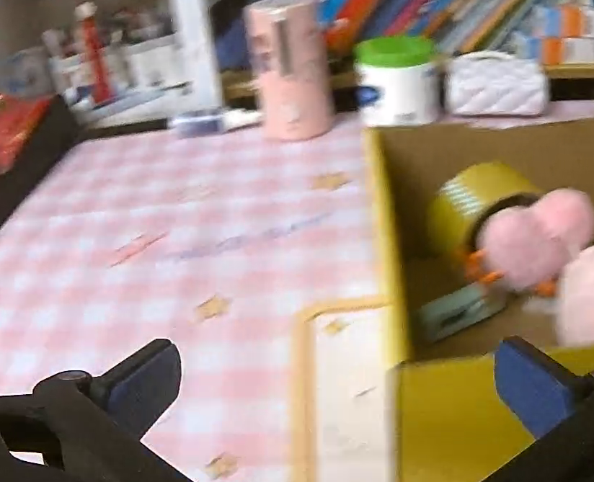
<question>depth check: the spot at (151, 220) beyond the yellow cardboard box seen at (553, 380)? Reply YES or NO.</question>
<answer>YES</answer>
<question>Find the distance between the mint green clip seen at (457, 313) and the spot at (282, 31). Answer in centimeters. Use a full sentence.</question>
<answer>The distance separating the mint green clip seen at (457, 313) and the spot at (282, 31) is roughly 37.2 cm.</answer>
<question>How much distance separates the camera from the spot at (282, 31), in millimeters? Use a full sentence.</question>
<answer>The camera sees the spot at (282, 31) at a depth of 555 mm.</answer>
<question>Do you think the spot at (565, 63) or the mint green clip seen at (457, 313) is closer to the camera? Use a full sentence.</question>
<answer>Between the spot at (565, 63) and the mint green clip seen at (457, 313), the one closer to the camera is the mint green clip seen at (457, 313).</answer>
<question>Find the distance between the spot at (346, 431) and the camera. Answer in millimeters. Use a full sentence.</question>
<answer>Seen from the camera, the spot at (346, 431) lies at a depth of 302 mm.</answer>
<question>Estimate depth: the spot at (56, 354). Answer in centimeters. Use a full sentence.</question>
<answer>The spot at (56, 354) has a depth from the camera of 38.4 cm.</answer>
